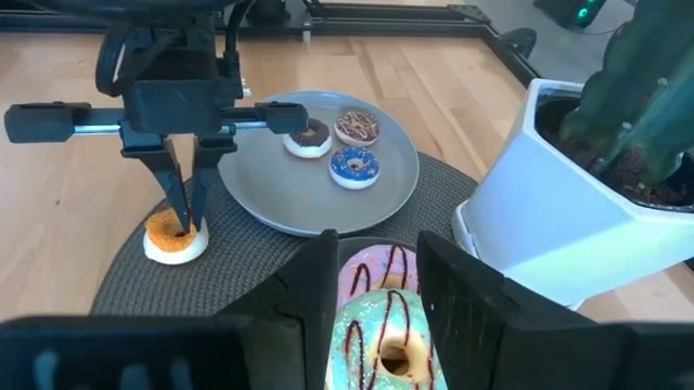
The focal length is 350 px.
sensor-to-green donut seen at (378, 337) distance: 0.202 m.
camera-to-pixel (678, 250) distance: 0.200 m.
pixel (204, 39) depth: 0.216 m.
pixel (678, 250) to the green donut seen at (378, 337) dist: 0.179 m.
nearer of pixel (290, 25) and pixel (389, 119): Pixel (389, 119).
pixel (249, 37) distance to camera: 0.528 m.
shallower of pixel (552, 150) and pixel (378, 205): Pixel (552, 150).
